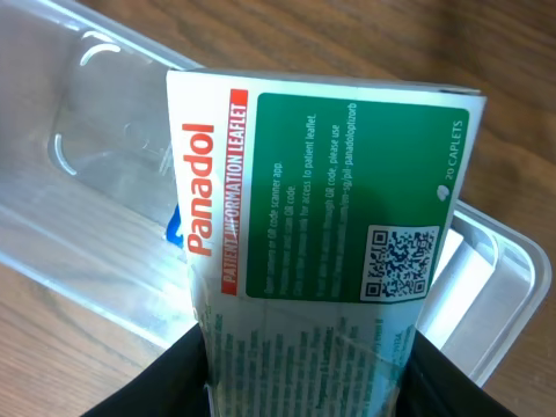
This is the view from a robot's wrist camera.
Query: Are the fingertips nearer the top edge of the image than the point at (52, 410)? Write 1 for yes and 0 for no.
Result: 1.
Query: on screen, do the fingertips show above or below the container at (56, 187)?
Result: In the photo, the fingertips are below the container at (56, 187).
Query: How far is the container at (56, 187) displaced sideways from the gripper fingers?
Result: Probably 19 cm to the left.
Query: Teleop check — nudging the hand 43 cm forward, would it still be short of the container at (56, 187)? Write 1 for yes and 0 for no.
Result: 0
